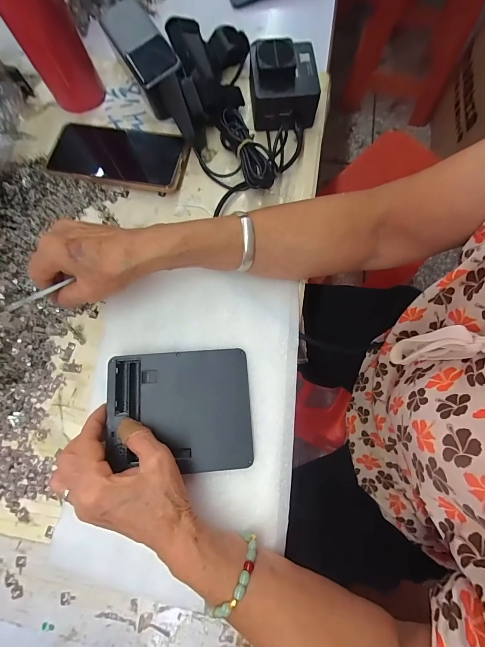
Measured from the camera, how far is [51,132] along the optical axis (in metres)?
0.392

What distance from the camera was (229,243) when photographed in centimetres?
27.5

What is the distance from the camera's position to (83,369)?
0.323 meters

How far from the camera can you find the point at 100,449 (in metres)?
0.254

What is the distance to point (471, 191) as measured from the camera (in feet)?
0.744

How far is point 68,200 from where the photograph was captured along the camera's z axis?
14.17 inches

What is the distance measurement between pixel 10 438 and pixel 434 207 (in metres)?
0.449

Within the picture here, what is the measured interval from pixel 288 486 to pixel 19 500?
262 millimetres

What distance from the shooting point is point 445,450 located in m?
0.202

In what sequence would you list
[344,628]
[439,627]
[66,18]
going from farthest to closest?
[66,18] → [344,628] → [439,627]

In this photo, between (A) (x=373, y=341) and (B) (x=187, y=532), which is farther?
(A) (x=373, y=341)

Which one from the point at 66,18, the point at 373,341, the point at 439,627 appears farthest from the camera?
the point at 373,341

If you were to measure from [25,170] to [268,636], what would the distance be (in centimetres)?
50.6

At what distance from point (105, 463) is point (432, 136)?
5.006ft

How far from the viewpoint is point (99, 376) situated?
316 millimetres

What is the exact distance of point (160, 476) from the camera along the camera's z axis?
0.238m

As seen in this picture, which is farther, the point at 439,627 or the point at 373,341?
the point at 373,341

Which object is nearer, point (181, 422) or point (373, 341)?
point (181, 422)

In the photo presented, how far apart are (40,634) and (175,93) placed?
542 millimetres

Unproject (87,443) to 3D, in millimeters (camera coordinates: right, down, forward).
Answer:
(-129, 99, 256)

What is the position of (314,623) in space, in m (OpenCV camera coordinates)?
(0.053, 0.223, 0.229)

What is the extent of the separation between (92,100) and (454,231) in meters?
0.438

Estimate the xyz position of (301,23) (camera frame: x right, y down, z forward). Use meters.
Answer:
(0.090, -0.460, 0.473)
